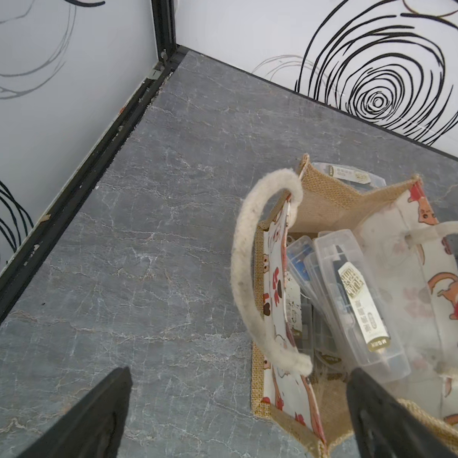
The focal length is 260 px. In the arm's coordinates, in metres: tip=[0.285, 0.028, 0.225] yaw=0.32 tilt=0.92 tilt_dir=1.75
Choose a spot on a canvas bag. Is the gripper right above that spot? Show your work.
Canvas bag: pixel (441, 393)
Where the gripper would land: (204, 365)
Gap right in the image ≈ 0.186 m
Gap up in the image ≈ -0.018 m
Image right, in the arm's axes = (cos(yaw), sin(yaw)) = (cos(0.32), sin(0.32)) = (0.949, 0.315)
Image up, in the arm's axes = (-sin(yaw), cos(yaw)) = (-0.315, 0.949)
Move = gap right × image right + gap up × image up = 0.186 × (0.949, 0.315) + (-0.018) × (-0.315, 0.949) = (0.182, 0.042) m
New position = tip + move = (0.285, 0.028) + (0.182, 0.042) = (0.467, 0.070) m
Distance to move = √(0.182² + 0.042²) = 0.187 m
Lined up (within 0.02 m)? 0.187 ≥ 0.02, so no
